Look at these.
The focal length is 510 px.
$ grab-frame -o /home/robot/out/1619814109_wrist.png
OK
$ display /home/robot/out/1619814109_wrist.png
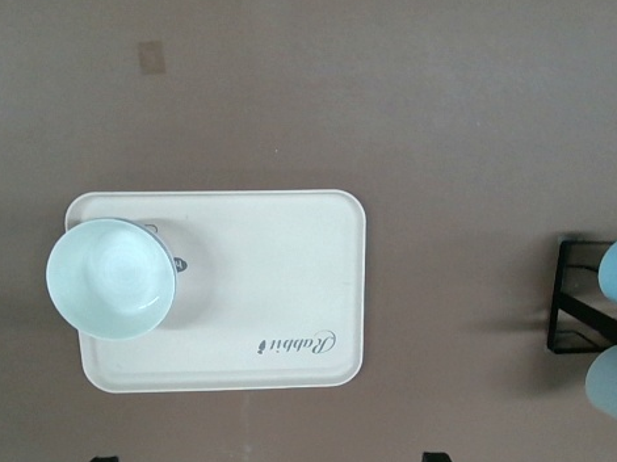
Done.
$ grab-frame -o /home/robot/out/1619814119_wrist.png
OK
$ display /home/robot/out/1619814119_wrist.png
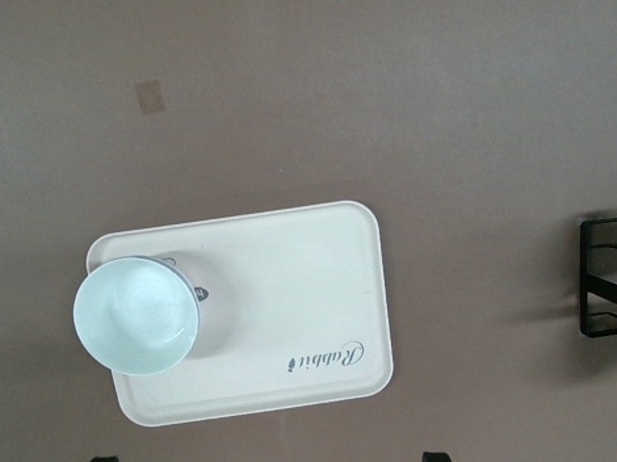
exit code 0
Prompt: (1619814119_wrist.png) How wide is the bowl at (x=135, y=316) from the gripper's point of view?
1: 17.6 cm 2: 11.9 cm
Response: 2: 11.9 cm

